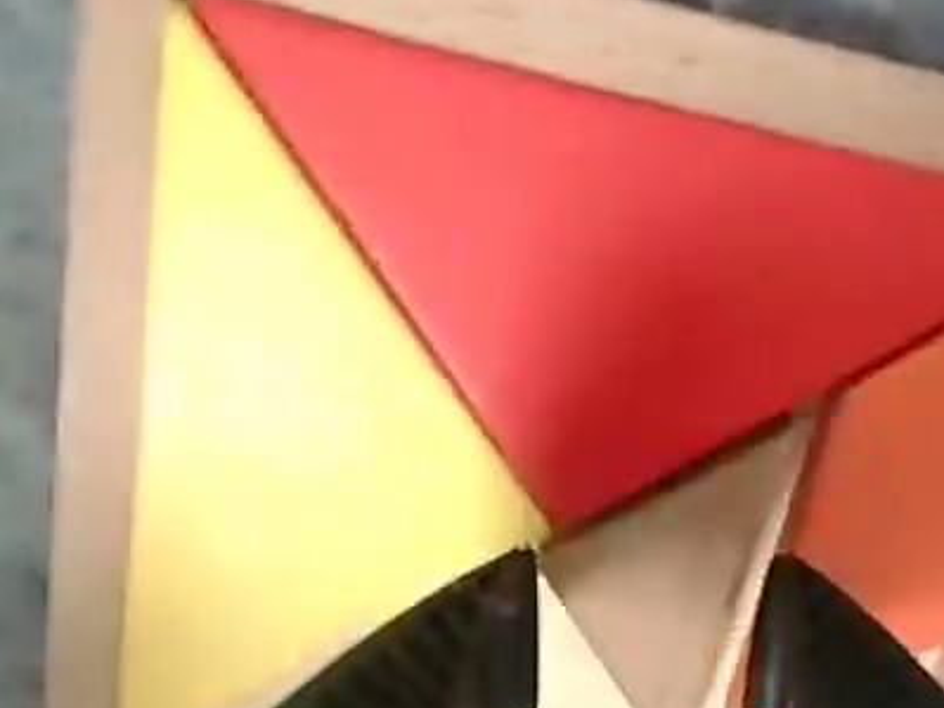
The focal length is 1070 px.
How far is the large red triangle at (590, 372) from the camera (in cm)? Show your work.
Physical size ≈ 4.8 cm
Edges: (553, 523), (657, 105)
Size in pixels = √((657 - 553)² + (523 - 105)²) = 431 px
Depth = focal length · physical size / size in pixels = 1070 · 4.8 / 431 = 11.9 cm
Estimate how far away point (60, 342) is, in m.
0.133
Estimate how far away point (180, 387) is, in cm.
12.4
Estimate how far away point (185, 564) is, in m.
0.132
